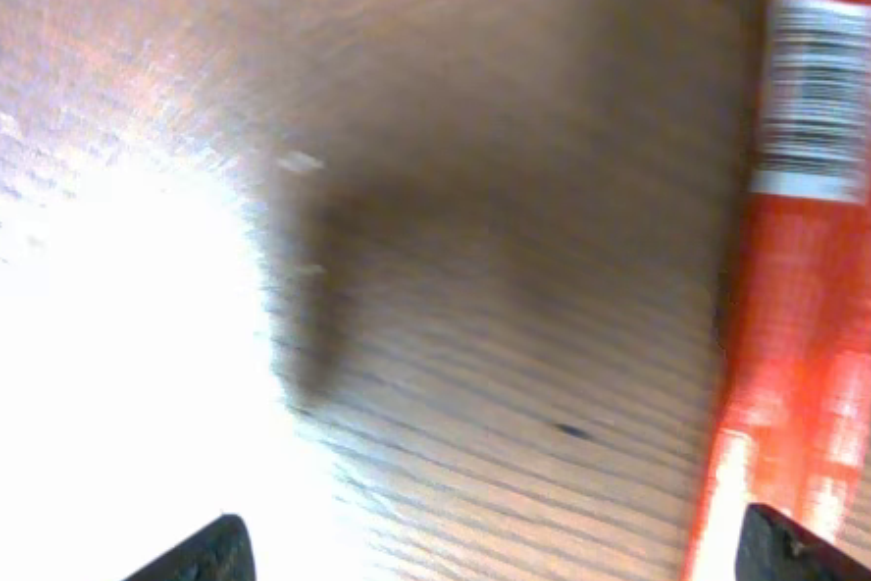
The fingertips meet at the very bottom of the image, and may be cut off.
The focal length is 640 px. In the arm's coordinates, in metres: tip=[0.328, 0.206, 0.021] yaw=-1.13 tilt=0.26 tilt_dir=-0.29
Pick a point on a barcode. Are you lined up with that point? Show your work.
Barcode: pixel (826, 73)
Going straight down, the gripper lands at: (455, 475)
Error right in the picture ~ 0.065 m
Error up in the picture ~ 0.075 m
Picture right, in the arm's axes = (cos(yaw), sin(yaw)) = (cos(-1.13), sin(-1.13)) = (0.427, -0.904)
Picture up, in the arm's axes = (-sin(yaw), cos(yaw)) = (0.904, 0.427)
Move = error right * picture right + error up * picture up = 0.065 * (0.427, -0.904) + 0.075 * (0.904, 0.427) = (0.096, -0.027) m
New position = tip + move = (0.328, 0.206) + (0.096, -0.027) = (0.424, 0.179) m
Distance to move = sqrt(0.096**2 + (-0.027)**2) = 0.100 m
Lined up (within 0.02 m)? 0.100 >= 0.02, so no
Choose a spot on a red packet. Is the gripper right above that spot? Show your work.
Red packet: pixel (862, 34)
Going straight down, the gripper lands at: (455, 475)
Error right in the picture ~ 0.069 m
Error up in the picture ~ 0.081 m
Picture right, in the arm's axes = (cos(yaw), sin(yaw)) = (cos(-1.13), sin(-1.13)) = (0.427, -0.904)
Picture up, in the arm's axes = (-sin(yaw), cos(yaw)) = (0.904, 0.427)
Move = error right * picture right + error up * picture up = 0.069 * (0.427, -0.904) + 0.081 * (0.904, 0.427) = (0.103, -0.028) m
New position = tip + move = (0.328, 0.206) + (0.103, -0.028) = (0.431, 0.178) m
Distance to move = sqrt(0.103**2 + (-0.028)**2) = 0.107 m
Lined up (within 0.02 m)? 0.107 >= 0.02, so no
